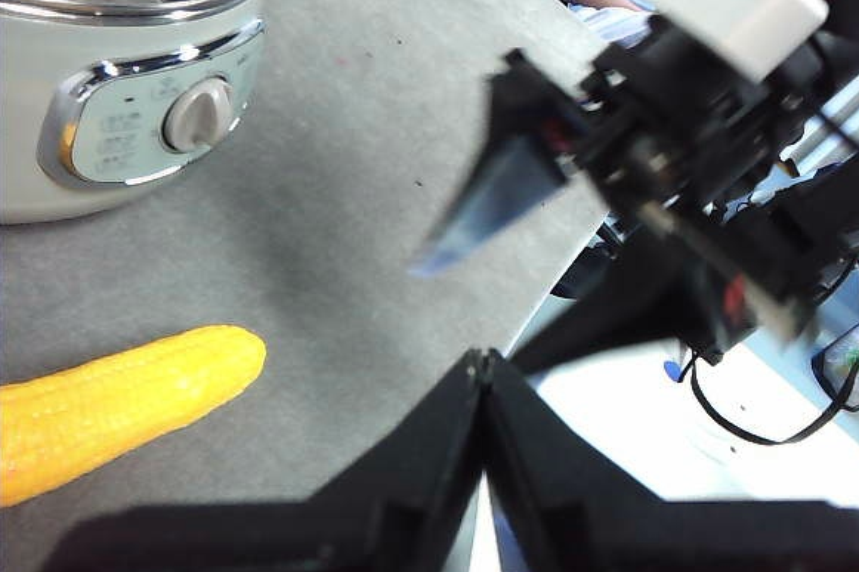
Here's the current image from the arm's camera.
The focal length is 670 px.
In the tool frame, the shiny-topped knob at pixel (198, 120)'s up/down displacement from the approach line is 1.1 centimetres up.
Pointing the fingers straight at the yellow corn at pixel (71, 420) calls for a shift of 15.5 centimetres to the left and 8.3 centimetres down.
Moving straight along its axis, the tool tip reaches the level of the yellow corn at pixel (71, 420) after 10.9 centimetres.
The shiny-topped knob at pixel (198, 120) appears at a camera distance of 31.4 centimetres.
